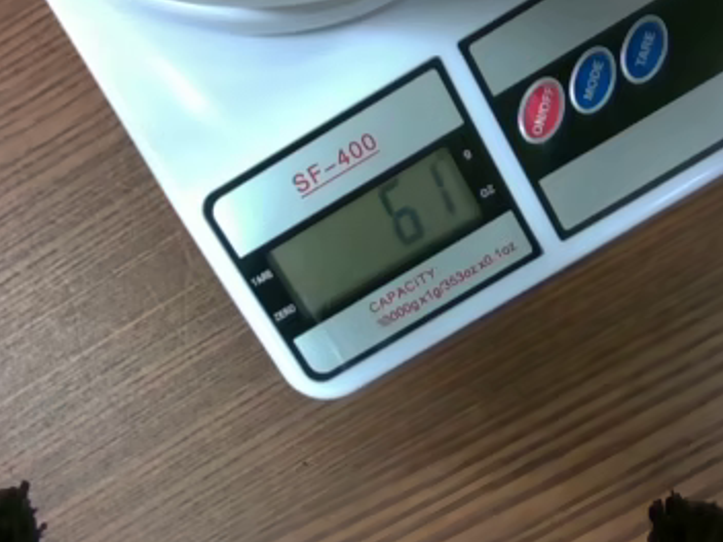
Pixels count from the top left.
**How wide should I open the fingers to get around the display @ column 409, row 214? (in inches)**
Maybe 0.8in.

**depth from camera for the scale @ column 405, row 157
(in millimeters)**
About 162mm.

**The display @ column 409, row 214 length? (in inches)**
I make the display @ column 409, row 214 about 2.0in.

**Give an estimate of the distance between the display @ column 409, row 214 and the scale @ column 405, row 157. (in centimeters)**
1.4cm

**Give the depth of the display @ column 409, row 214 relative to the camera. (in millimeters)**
Somewhere near 165mm.

